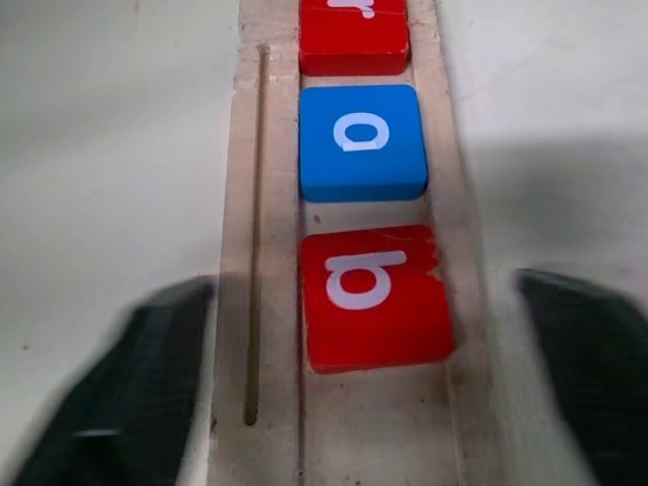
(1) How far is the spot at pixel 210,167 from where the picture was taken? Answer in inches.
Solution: 5.0 in, roughly.
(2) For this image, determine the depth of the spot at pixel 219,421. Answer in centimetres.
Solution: Depth: 9.9 cm.
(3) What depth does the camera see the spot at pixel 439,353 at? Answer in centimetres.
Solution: About 9.8 cm.
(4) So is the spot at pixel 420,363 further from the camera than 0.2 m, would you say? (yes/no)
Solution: No.
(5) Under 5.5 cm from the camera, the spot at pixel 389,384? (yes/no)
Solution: No.
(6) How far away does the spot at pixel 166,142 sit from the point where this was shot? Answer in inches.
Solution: It's about 5.1 in away.
